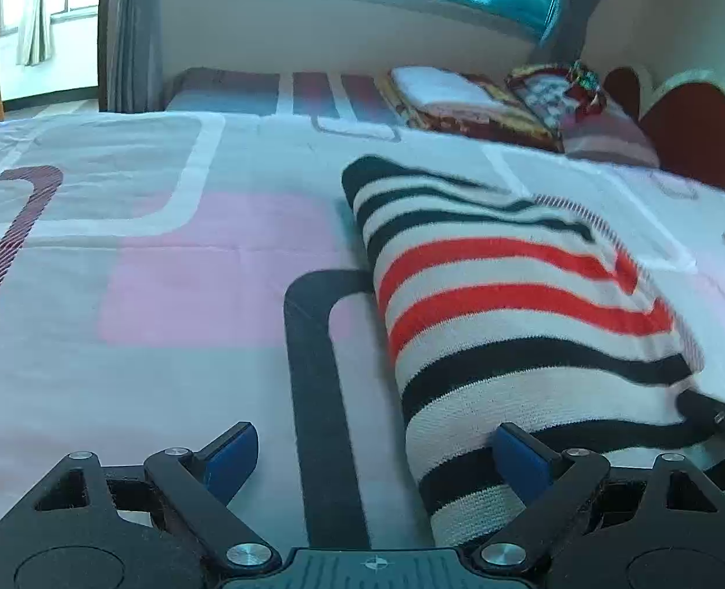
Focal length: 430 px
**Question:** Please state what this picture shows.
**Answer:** The picture shows a striped knitted item lying on a patterned bedsheet, with a gripper in the foreground.

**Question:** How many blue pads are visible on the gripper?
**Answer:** Two blue pads are visible.

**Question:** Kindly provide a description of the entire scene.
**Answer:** A knitted item with black, white and red stripes lies on a bed covered by a pale sheet with pink and dark shapes. Behind it is another surface with striped bedding and folded fabrics, near curtains and a red headboard. The jaws of a gripper appear along the lower edge.

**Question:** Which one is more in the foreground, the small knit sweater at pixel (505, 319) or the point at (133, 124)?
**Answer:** the small knit sweater at pixel (505, 319)

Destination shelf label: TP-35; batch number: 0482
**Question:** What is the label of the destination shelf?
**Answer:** TP-35

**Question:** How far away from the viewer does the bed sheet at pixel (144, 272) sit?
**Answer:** ~259 mm

